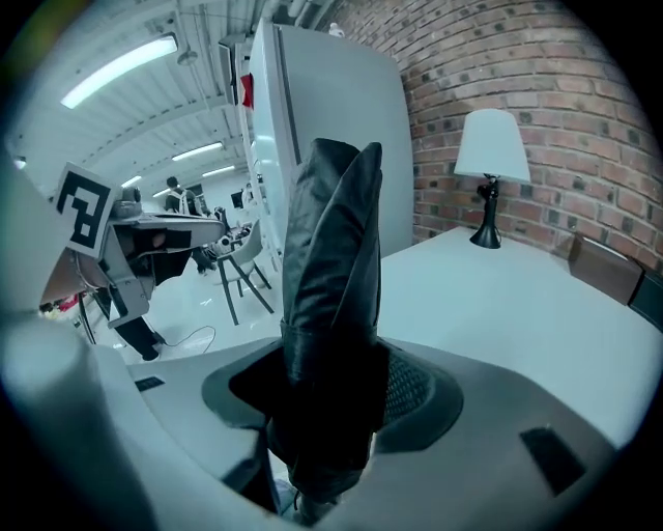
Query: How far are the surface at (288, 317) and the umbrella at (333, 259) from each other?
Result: About 3.7 cm.
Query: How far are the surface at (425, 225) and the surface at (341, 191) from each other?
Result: About 75.0 cm.
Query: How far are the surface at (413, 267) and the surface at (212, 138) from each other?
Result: About 481.4 cm.
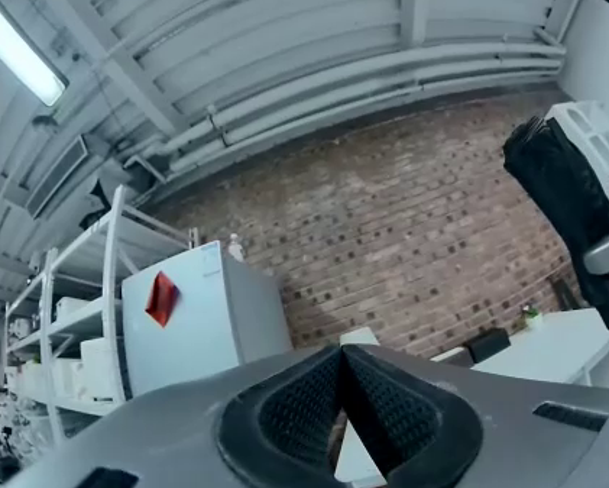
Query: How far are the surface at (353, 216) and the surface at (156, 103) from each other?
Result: About 149.6 cm.
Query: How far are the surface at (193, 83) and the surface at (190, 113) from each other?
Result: About 25.8 cm.
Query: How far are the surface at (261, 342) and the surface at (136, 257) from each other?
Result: About 104.7 cm.
